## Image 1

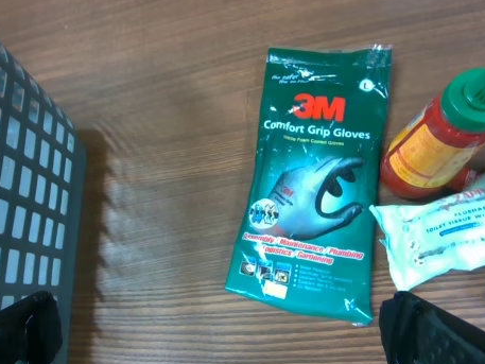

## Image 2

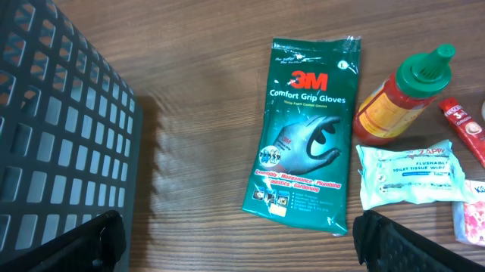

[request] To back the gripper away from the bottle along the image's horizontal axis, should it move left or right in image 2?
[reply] left
